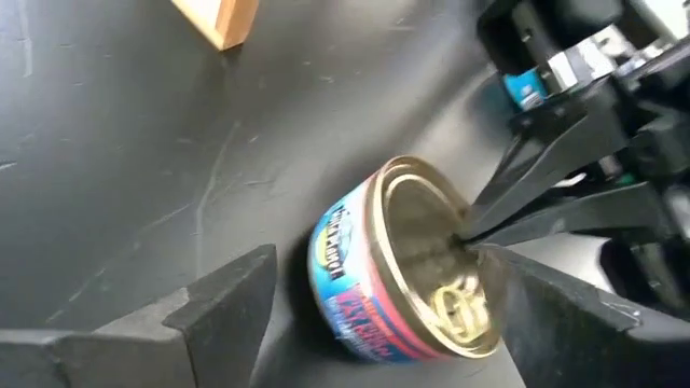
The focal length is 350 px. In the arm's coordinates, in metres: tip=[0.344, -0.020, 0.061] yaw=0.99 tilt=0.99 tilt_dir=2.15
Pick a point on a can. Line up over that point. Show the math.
Can: pixel (394, 278)
Spot straight below the gripper: (317, 291)
Error right in the picture ~ 0.013 m
Error up in the picture ~ -0.002 m
Picture right, in the arm's axes = (cos(yaw), sin(yaw)) = (cos(0.99), sin(0.99)) = (0.549, 0.836)
Picture up, in the arm's axes = (-sin(yaw), cos(yaw)) = (-0.836, 0.549)
Move = error right * picture right + error up * picture up = 0.013 * (0.549, 0.836) + (-0.002) * (-0.836, 0.549) = (0.009, 0.010) m
New position = tip + move = (0.344, -0.020) + (0.009, 0.010) = (0.353, -0.010) m
Distance to move = sqrt(0.009**2 + 0.010**2) = 0.013 m
Already lined up (within 0.02 m)? 0.013 < 0.02, so yes
